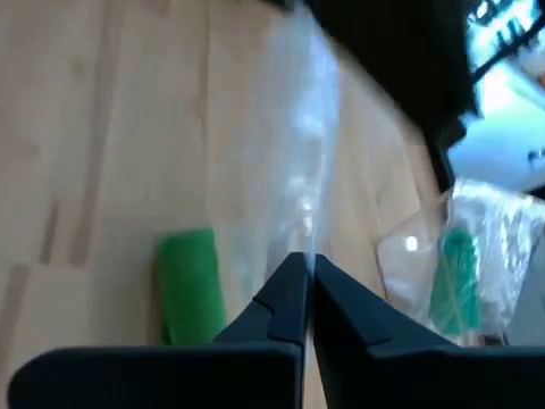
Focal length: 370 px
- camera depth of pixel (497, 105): 318.8 centimetres.
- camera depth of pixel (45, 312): 22.7 centimetres.
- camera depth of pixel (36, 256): 23.7 centimetres.
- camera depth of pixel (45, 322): 22.5 centimetres.
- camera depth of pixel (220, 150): 35.4 centimetres.
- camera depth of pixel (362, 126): 50.0 centimetres.
